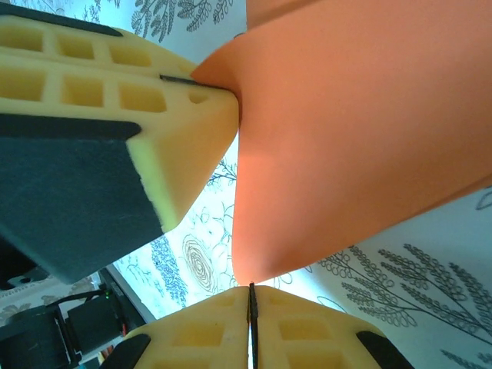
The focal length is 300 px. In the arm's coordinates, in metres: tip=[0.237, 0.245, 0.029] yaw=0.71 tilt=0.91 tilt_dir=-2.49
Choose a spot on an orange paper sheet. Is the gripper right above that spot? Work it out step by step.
Orange paper sheet: pixel (364, 95)
Where the gripper would land: (280, 281)
Gap right in the image: about 0.022 m
Gap up in the image: about 0.061 m
Image right, in the arm's axes = (cos(yaw), sin(yaw)) = (cos(0.71), sin(0.71)) = (0.758, 0.652)
Image up, in the arm's axes = (-sin(yaw), cos(yaw)) = (-0.652, 0.758)
Move = gap right * image right + gap up * image up = 0.022 * (0.758, 0.652) + 0.061 * (-0.652, 0.758) = (-0.023, 0.061) m
Target = tip + move = (0.237, 0.245) + (-0.023, 0.061) = (0.214, 0.306) m
Length of the move = sqrt((-0.023)^2 + 0.061^2) = 0.065 m
Lined up (within 0.02 m)? 0.065 >= 0.02, so no
